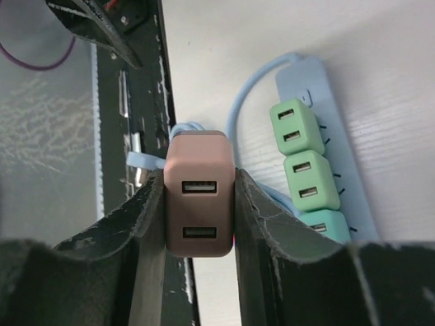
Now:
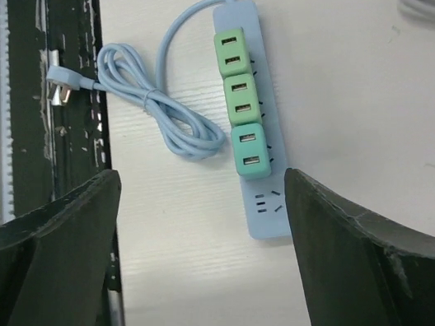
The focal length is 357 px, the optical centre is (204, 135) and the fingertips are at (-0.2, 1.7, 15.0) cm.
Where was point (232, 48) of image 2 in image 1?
[290, 121]
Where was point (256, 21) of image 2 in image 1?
[324, 79]
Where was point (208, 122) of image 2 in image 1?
[281, 197]
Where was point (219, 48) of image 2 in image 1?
[276, 122]
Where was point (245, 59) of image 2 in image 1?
[305, 132]
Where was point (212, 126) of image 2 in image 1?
[285, 202]
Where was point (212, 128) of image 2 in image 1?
[288, 205]
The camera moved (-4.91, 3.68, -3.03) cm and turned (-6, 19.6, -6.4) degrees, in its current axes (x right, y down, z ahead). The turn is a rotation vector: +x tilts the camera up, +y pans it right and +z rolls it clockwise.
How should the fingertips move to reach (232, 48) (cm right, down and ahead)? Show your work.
In image 1: (290, 121)
Lens distortion: small
Without the rotation = (290, 121) rotated by (6, -19.6, 6.4) degrees = (170, 87)
Parallax in x = 170 - 232 = -62 px
Pixels from centre = 170 - 204 = -34 px
Depth = (focal length * move right - pixels from centre * move ahead) / parallax = (357 * (-4.91) - (-34) * (-3.03)) / (-62) = (-1752.87 - 103.02) / (-62) = -1855.89 / (-62) = 29.9 cm
Right of the camera = (x - centre x) * depth / focal length = (232 - 204) * 29.9 / 357 = 2.3 cm
Down from the camera = (y - centre y) * depth / focal length = (48 - 135) * 29.9 / 357 = -7.3 cm
Offset = (right, down, depth) - fingertips = (2.3, -7.3, 29.9) - (-0.2, 1.7, 15.0) = (2.5, -9.0, 14.9) cm
Would the fingertips close on that exact spot? no
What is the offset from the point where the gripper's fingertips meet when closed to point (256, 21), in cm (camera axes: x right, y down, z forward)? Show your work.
In image 1: (324, 79)
Lens distortion: small
Without the rotation = (324, 79) rotated by (6, -19.6, 6.4) degrees = (206, 51)
Parallax in x = 206 - 256 = -50 px
Pixels from centre = 206 - 204 = 2 px
Depth = (focal length * move right - pixels from centre * move ahead) / parallax = (357 * (-4.91) - 2 * (-3.03)) / (-50) = (-1752.87 - (-6.06)) / (-50) = -1746.81 / (-50) = 34.9 cm
Right of the camera = (x - centre x) * depth / focal length = (256 - 204) * 34.9 / 357 = 5.1 cm
Down from the camera = (y - centre y) * depth / focal length = (21 - 135) * 34.9 / 357 = -11.1 cm
Offset = (right, down, depth) - fingertips = (5.1, -11.1, 34.9) - (-0.2, 1.7, 15.0) = (5.3, -12.8, 19.9) cm
Would the fingertips close on that exact spot? no
